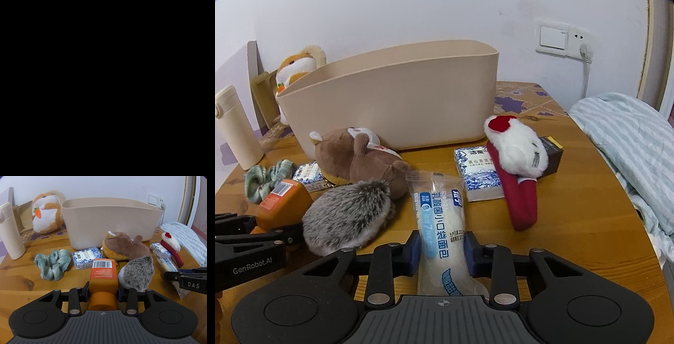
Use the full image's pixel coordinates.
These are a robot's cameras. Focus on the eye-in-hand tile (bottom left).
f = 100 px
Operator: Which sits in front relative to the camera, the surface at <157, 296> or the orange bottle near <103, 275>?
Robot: The surface at <157, 296>
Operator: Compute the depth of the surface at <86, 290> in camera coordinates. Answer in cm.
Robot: 10.9 cm
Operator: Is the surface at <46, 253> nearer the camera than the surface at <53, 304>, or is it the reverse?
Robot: The surface at <53, 304>
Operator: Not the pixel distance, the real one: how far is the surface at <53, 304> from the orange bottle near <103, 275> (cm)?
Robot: 7.0 cm
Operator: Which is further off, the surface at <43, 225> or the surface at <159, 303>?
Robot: The surface at <43, 225>
